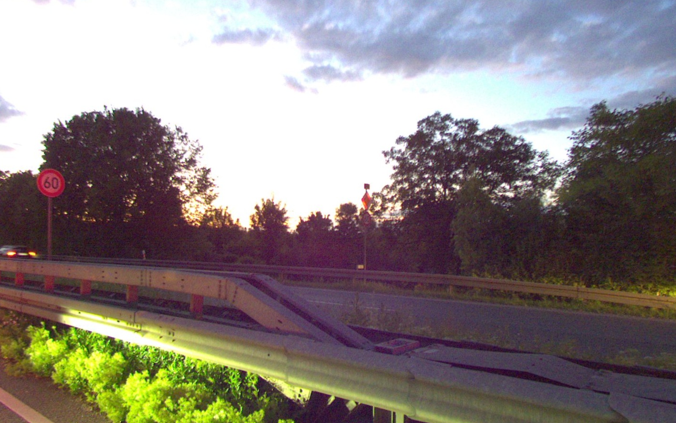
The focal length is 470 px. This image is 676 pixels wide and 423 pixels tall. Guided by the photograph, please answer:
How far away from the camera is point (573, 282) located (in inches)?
652

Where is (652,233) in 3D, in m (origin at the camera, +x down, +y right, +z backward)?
(0.75, 10.48, -16.50)

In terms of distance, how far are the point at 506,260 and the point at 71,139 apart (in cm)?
3401

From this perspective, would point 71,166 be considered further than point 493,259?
Yes

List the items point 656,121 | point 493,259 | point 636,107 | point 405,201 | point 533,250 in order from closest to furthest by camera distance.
point 656,121, point 636,107, point 533,250, point 493,259, point 405,201

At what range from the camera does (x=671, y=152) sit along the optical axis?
1623 centimetres

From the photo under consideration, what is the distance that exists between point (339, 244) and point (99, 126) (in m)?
21.2

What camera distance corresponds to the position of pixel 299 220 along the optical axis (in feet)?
256

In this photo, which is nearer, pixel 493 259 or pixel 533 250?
pixel 533 250

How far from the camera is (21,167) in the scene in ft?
167

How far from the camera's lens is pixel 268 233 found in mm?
40905

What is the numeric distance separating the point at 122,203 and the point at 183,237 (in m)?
4.98

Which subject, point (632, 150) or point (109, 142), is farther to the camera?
point (109, 142)

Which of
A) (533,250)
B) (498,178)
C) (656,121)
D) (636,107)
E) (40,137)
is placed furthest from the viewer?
(40,137)

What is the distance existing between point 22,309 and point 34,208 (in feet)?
139

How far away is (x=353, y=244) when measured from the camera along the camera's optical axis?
37.0 metres

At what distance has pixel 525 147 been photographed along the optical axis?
107 ft

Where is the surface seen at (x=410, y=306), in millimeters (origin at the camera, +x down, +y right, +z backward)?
(2503, 1932, -12851)

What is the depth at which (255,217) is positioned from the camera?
4136 cm

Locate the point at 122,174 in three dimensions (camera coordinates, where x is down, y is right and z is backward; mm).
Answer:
(-2413, -14653, -31455)

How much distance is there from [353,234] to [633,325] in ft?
88.5

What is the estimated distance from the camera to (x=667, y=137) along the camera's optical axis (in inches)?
580

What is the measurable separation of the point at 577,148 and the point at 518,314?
8826 mm
